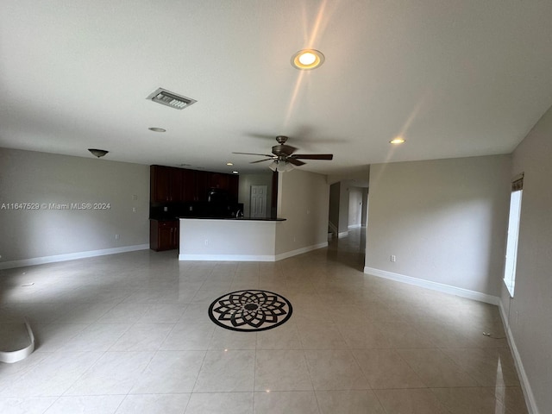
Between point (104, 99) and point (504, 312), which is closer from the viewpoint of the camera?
point (104, 99)

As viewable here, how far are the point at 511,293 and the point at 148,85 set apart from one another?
4214 mm

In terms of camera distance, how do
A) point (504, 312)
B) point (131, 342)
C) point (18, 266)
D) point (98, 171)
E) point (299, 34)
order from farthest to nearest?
1. point (98, 171)
2. point (18, 266)
3. point (504, 312)
4. point (131, 342)
5. point (299, 34)

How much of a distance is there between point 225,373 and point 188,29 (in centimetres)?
240

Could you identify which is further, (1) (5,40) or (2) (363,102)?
(2) (363,102)

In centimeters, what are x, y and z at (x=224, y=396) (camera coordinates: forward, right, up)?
(166, -39, -143)

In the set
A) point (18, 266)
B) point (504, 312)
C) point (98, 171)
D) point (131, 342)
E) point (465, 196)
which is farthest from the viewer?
point (98, 171)

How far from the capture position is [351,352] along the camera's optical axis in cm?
217

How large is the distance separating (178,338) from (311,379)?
1.40 metres

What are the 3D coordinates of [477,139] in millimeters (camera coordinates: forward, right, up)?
(2549, 2328, 783)

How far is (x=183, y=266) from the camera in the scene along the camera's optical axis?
460 centimetres

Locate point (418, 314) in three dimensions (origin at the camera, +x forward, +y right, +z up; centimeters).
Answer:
(295, 191, -144)

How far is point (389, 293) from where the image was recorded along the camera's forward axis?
360 centimetres

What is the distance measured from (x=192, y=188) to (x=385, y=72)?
624 cm

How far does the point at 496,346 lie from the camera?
2.35 meters

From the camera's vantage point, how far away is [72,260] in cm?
484

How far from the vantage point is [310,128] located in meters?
2.38

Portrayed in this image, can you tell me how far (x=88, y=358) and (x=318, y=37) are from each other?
305 cm

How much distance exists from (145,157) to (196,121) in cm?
315

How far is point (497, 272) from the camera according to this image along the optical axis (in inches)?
129

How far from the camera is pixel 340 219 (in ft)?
30.3

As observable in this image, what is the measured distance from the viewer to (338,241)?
26.5 ft

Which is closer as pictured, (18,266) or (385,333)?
(385,333)
